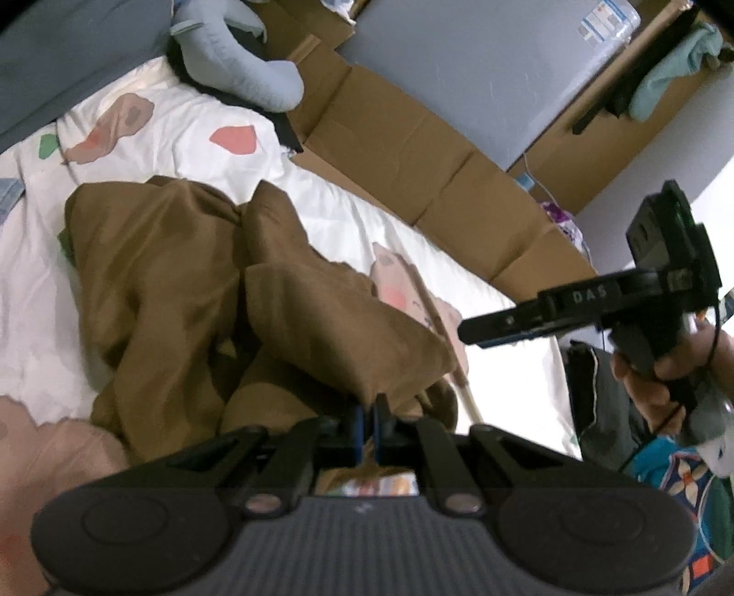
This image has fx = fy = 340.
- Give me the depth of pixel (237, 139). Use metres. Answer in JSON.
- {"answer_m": 0.389}
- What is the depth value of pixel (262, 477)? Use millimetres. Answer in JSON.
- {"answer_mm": 67}
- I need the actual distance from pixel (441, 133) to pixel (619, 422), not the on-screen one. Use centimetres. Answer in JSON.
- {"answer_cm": 64.7}
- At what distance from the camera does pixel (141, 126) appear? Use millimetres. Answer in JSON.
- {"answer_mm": 300}
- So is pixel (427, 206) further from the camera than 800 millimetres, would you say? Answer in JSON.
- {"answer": false}
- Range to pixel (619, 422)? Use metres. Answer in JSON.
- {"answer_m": 0.504}
